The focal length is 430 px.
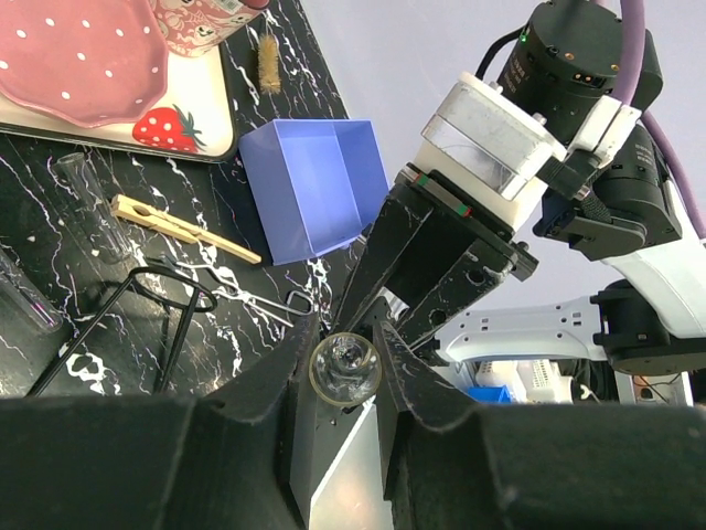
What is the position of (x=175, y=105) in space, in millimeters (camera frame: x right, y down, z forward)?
(-198, -181, 473)

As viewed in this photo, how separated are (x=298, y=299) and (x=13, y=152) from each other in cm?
34.2

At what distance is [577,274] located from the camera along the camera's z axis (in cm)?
74.5

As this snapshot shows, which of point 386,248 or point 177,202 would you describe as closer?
point 386,248

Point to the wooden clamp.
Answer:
(178, 226)

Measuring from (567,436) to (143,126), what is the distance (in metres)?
0.49

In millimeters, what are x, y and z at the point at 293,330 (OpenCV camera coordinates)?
(-17, 17, 121)

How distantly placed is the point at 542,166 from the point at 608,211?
13.0 centimetres

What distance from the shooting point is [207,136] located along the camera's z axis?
0.50 meters

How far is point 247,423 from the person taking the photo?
0.04m

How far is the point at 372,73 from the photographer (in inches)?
30.55

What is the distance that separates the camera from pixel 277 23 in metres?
0.64

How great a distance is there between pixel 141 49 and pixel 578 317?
548 millimetres

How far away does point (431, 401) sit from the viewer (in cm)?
7.6

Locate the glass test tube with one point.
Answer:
(345, 370)

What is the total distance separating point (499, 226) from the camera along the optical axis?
20.1 centimetres

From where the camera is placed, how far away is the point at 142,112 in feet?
1.35

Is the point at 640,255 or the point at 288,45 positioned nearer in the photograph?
the point at 640,255

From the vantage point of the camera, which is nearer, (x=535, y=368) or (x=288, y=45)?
(x=288, y=45)
